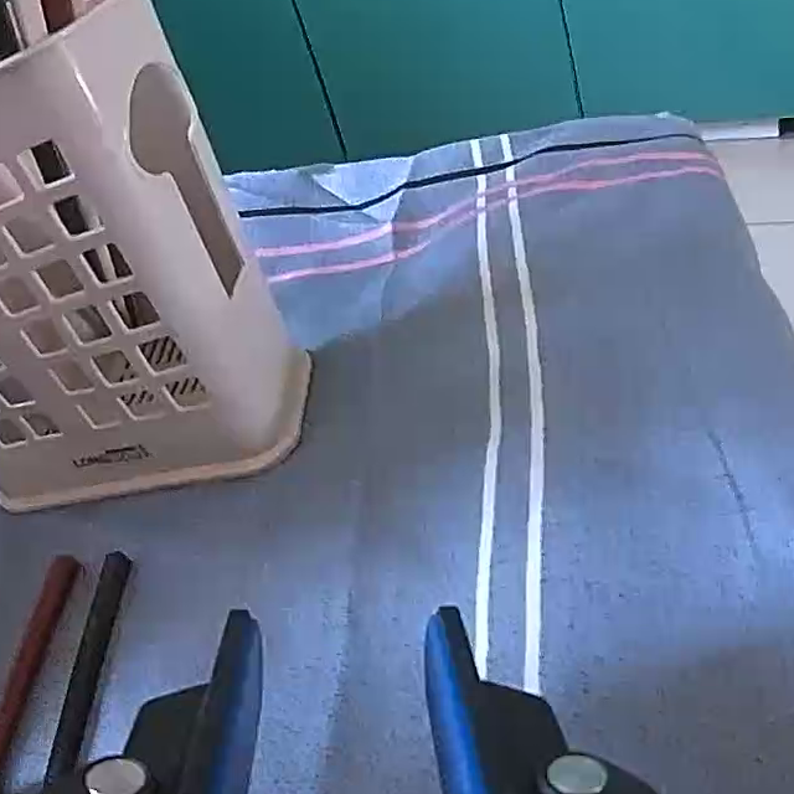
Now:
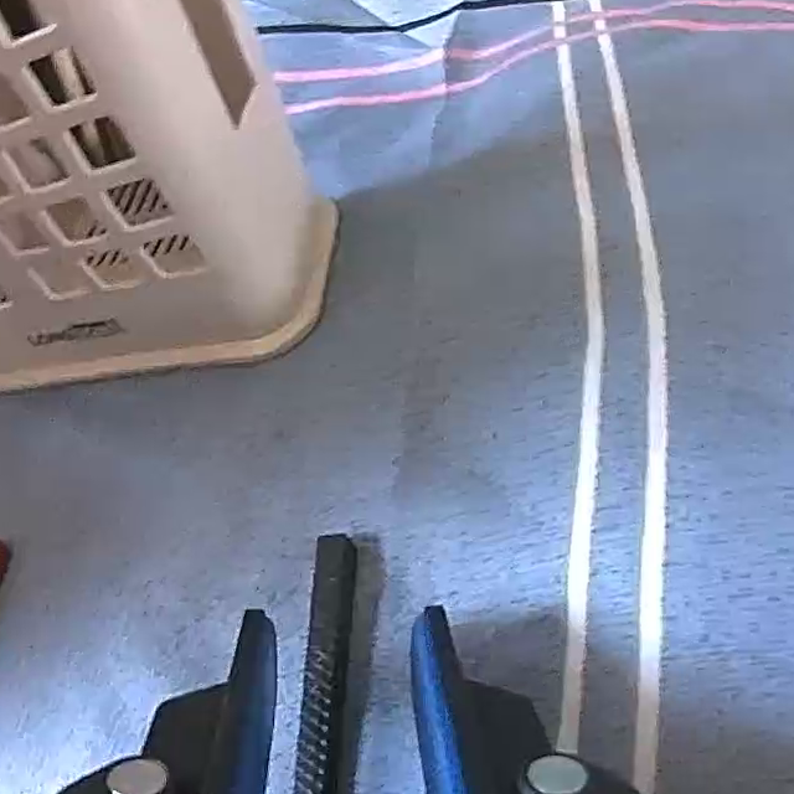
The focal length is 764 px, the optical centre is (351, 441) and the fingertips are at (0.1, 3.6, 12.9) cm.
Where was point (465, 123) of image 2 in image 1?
[407, 283]
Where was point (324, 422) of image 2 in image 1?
[300, 515]
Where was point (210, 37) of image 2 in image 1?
[209, 233]
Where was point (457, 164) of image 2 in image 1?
[401, 317]
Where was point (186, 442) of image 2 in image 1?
[196, 536]
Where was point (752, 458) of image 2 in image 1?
[608, 503]
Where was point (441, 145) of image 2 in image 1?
[389, 302]
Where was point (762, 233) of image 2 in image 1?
[627, 348]
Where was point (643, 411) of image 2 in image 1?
[527, 482]
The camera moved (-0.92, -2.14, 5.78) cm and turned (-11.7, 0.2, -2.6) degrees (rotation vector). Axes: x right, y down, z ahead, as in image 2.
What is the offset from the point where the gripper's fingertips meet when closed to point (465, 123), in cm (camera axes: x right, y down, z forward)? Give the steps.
Same point in image 1: (407, 283)
Lens distortion: too large to triangulate
Depth ≈ 20.9 cm
Right of the camera ≈ 3.4 cm
Down from the camera ≈ -9.3 cm
From the fingertips = (right, down, depth) - fingertips = (3.4, -9.3, 20.9) - (0.1, 3.6, 12.9) = (3.3, -12.9, 8.0) cm
Between the fingers? no
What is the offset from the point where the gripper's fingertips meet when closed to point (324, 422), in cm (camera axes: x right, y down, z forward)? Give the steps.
Same point in image 1: (300, 515)
Lens distortion: small
With the camera's turn undone = (300, 515) rotated by (11.7, -0.2, 2.6) degrees = (297, 356)
Shift in y = 356 - 422 = -66 px
Pixels from centre = 356 - 441 = -85 px
Depth = (focal length * move down - pixels from centre * move ahead) / shift = (764 * (-2.14) - (-85) * 5.78) / (-66) = (-1634.96 - (-491.3)) / (-66) = -1143.66 / (-66) = 17.3 cm
Right of the camera = (x - centre x) * depth / focal length = (324 - 351) * 17.3 / 764 = -0.6 cm
Down from the camera = (y - centre y) * depth / focal length = (422 - 441) * 17.3 / 764 = -0.4 cm
From the fingertips = (right, down, depth) - fingertips = (-0.6, -0.4, 17.3) - (0.1, 3.6, 12.9) = (-0.7, -4.0, 4.4) cm
Between the fingers? no
